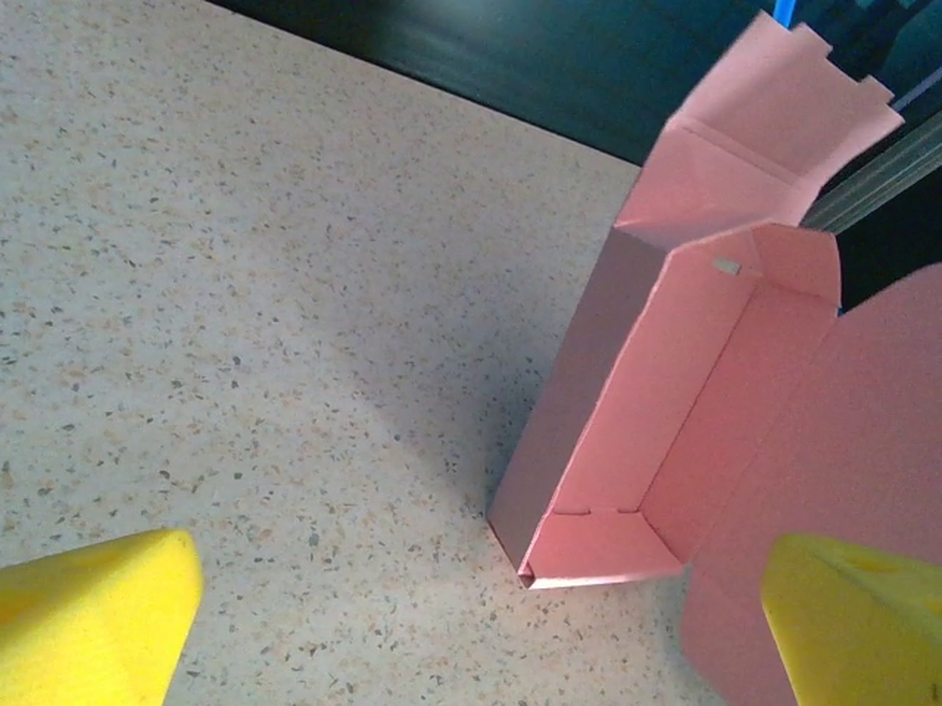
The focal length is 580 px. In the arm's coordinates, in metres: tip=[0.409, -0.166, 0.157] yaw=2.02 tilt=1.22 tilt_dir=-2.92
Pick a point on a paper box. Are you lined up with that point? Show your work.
Paper box: at (708, 308)
Spot straight below the gripper: (249, 684)
Gap right in the picture ≈ 0.142 m
Gap up in the picture ≈ 0.151 m
Picture right, in the arm's axes = (cos(yaw), sin(yaw)) = (cos(2.02), sin(2.02)) = (-0.434, 0.901)
Picture up, in the arm's axes = (-sin(yaw), cos(yaw)) = (-0.901, -0.434)
Move = gap right × picture right + gap up × picture up = 0.142 × (-0.434, 0.901) + 0.151 × (-0.901, -0.434) = (-0.198, 0.062) m
Goal = tip + move = (0.409, -0.166) + (-0.198, 0.062) = (0.211, -0.104) m
Length of the move = √((-0.198)² + 0.062²) = 0.207 m
Lined up (within 0.02 m)? 0.207 ≥ 0.02, so no
